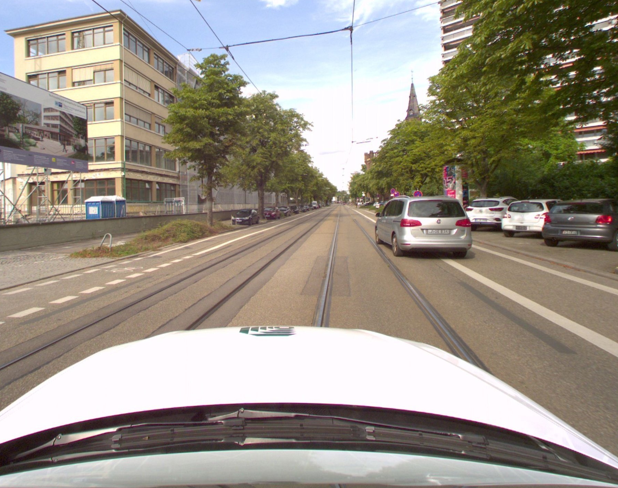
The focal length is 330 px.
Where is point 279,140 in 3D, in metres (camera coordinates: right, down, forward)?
(-2.89, -9.57, 30.25)

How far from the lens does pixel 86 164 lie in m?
15.6

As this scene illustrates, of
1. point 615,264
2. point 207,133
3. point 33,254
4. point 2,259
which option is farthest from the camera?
point 207,133

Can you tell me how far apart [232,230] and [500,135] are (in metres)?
17.0

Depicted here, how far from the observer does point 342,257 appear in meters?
9.62

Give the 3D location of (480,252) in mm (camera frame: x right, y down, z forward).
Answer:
(4914, 169, 10758)

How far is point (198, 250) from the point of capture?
40.2 feet

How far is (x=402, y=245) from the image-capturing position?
9.06 m

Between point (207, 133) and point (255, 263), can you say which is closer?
point (255, 263)

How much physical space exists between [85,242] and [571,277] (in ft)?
55.8

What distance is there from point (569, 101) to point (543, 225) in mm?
4452

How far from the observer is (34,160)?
495 inches

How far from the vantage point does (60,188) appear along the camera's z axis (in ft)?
121

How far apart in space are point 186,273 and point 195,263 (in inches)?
50.8

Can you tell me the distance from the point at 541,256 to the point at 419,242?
353 cm

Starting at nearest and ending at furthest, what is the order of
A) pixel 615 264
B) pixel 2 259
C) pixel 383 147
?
pixel 615 264
pixel 2 259
pixel 383 147

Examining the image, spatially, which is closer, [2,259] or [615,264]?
[615,264]

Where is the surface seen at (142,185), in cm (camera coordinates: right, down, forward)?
(-1904, -640, 3528)

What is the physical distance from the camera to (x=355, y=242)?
13.3 metres

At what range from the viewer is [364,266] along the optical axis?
8.43 metres

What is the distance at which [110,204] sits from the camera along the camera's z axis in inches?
719

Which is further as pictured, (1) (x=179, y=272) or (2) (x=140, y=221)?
(2) (x=140, y=221)

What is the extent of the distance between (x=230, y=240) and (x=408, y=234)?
8.44 m
